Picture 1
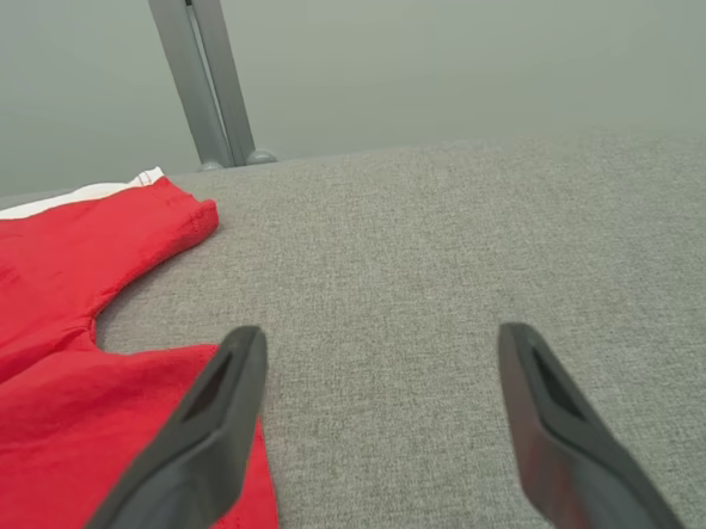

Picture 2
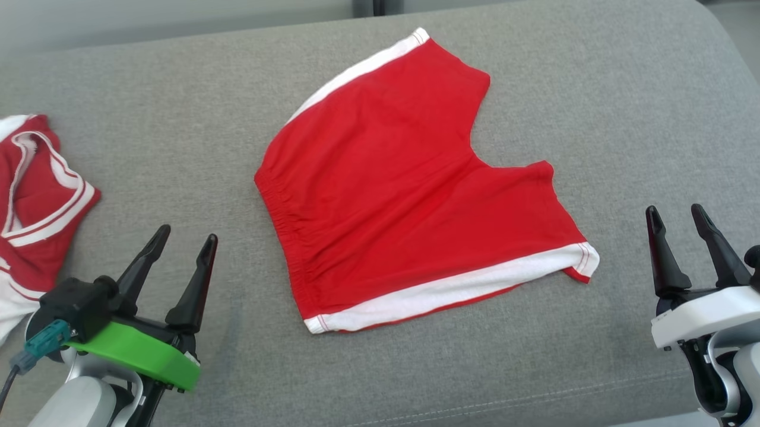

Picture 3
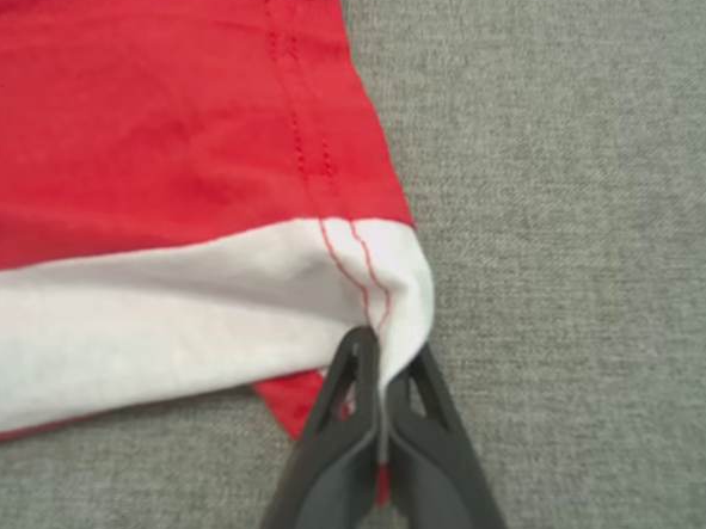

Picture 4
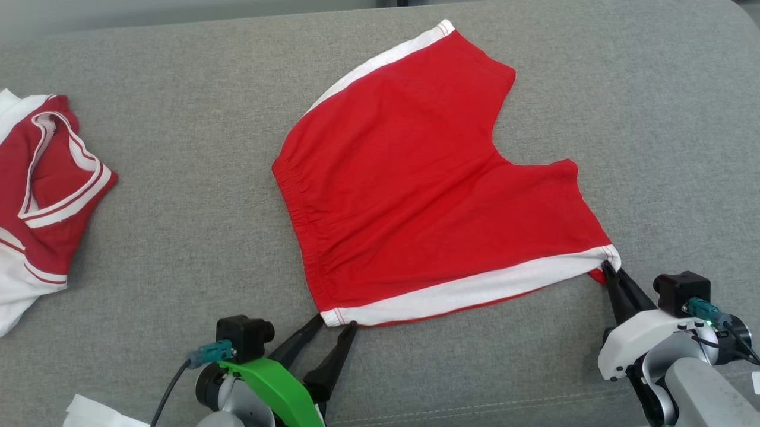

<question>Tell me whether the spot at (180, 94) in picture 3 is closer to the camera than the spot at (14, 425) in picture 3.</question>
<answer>No.</answer>
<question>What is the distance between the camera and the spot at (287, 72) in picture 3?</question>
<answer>About 13.7 cm.</answer>
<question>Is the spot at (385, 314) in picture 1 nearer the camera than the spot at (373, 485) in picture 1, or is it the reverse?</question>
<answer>The spot at (373, 485) in picture 1.</answer>
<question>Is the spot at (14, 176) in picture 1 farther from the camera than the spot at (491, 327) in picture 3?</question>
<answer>Yes.</answer>
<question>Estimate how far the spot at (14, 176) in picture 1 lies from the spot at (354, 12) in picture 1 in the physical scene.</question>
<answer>About 44.6 cm.</answer>
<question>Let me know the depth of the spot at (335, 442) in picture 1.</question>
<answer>About 21.7 cm.</answer>
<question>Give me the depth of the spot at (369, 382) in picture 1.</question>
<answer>About 23.9 cm.</answer>
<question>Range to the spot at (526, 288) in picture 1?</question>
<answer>About 28.0 cm.</answer>
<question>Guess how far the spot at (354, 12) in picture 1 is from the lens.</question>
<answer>About 60.6 cm.</answer>
